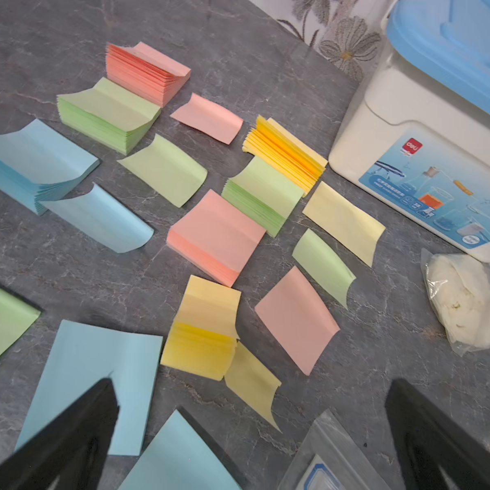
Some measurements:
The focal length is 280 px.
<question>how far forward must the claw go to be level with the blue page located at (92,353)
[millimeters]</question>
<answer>approximately 90 millimeters</answer>
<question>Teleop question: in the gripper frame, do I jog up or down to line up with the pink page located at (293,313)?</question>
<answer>down</answer>
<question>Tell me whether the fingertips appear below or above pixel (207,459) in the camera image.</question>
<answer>above</answer>
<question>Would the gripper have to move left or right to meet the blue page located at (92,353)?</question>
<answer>left</answer>
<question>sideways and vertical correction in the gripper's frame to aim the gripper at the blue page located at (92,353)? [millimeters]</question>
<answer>left by 123 millimeters and down by 81 millimeters</answer>
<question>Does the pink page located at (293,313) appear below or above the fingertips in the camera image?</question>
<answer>above</answer>
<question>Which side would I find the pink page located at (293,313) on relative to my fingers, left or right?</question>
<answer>right</answer>
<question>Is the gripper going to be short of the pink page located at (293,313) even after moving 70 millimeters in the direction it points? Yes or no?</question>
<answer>yes</answer>
